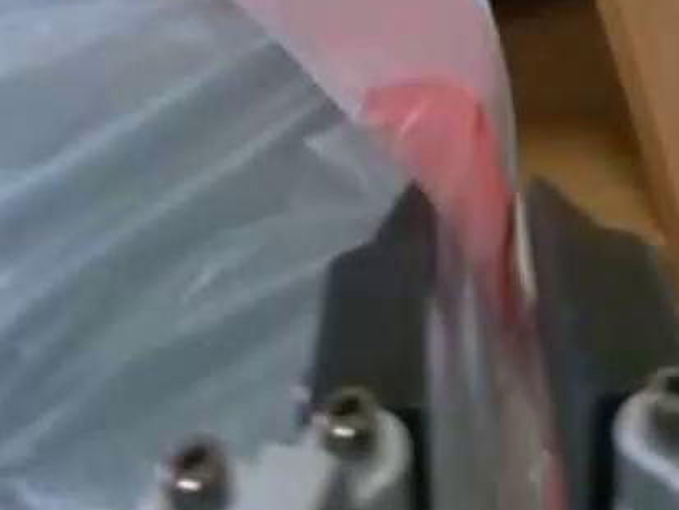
Compare the depth of the point at [665, 129] and the point at [600, 73]. Which is farther? Answer: the point at [600, 73]
Please tell me the depth of the point at [541, 18] as seen from the camera. (Unit: centimetres) Answer: 66.4 centimetres
Range to the point at [666, 15]? (Unit: centimetres) Answer: 46.6 centimetres
Compare the point at [635, 69] with the point at [604, 178]: which one is closer to the camera? Answer: the point at [635, 69]
Determine the distance from the point at [635, 69] to the point at [604, 178]. (Unit: centimetres) Answer: 13.6 centimetres
I need the actual distance from the point at [541, 18] to the point at [665, 129], not the on-screen one. (Unit: centimetres) Answer: 22.5 centimetres
